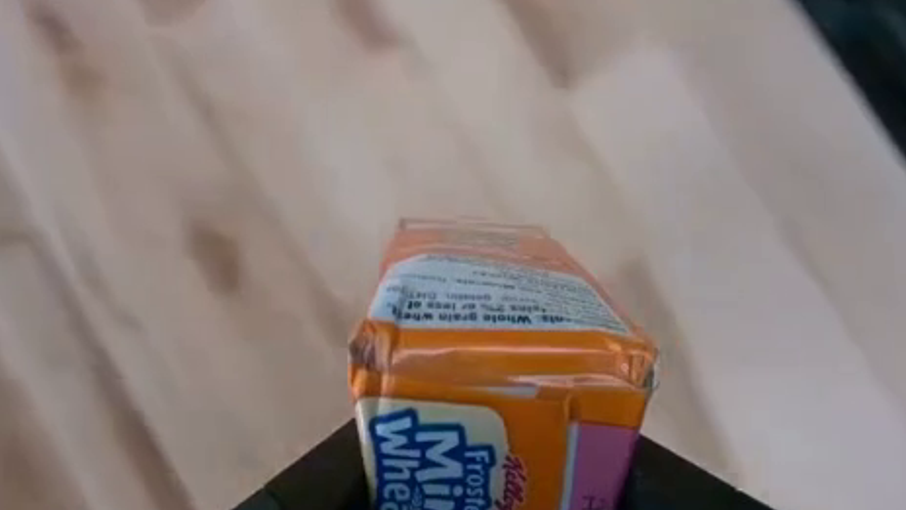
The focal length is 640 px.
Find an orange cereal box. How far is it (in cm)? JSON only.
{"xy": [500, 374], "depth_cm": 7.8}
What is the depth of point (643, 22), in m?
0.252
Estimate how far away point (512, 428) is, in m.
0.078
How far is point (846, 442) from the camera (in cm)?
24.1
